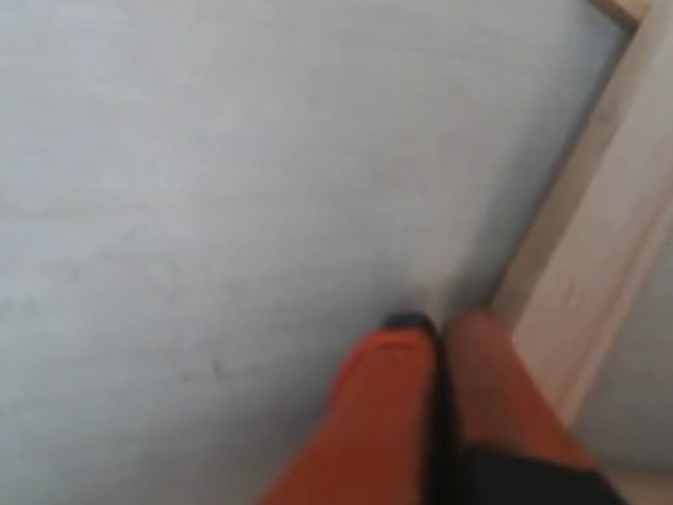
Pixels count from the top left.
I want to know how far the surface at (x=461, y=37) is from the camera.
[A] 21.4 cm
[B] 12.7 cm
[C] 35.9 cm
[B]

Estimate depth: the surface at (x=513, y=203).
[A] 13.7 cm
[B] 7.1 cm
[A]

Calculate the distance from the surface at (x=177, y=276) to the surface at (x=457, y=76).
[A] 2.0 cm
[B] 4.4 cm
[B]

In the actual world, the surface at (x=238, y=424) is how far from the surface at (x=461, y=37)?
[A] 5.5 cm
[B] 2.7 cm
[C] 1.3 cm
[A]

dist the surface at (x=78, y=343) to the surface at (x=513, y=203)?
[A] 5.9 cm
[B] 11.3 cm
[A]

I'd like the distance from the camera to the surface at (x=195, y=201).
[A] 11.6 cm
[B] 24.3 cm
[A]

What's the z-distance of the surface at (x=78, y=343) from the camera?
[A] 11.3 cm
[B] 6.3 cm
[A]

